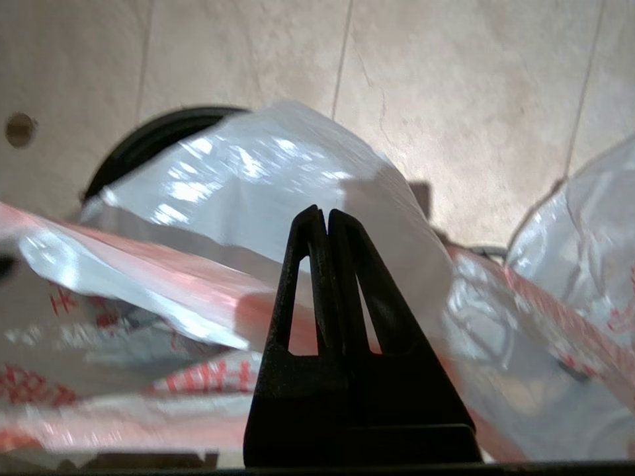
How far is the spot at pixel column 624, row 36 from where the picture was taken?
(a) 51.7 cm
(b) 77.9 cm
(a) 51.7 cm
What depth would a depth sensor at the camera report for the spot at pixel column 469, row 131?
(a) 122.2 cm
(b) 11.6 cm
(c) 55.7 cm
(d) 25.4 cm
(c) 55.7 cm
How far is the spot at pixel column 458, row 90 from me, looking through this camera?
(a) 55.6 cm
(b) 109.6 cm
(a) 55.6 cm
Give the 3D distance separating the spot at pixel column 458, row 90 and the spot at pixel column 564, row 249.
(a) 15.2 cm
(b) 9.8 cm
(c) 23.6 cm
(c) 23.6 cm
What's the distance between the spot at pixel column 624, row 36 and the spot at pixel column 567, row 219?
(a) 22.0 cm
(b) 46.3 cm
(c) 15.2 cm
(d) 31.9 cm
(a) 22.0 cm
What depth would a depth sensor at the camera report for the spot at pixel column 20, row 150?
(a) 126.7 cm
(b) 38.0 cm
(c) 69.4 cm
(c) 69.4 cm
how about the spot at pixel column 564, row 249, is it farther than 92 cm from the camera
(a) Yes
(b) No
(b) No
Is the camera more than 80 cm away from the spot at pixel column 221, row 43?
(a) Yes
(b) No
(b) No
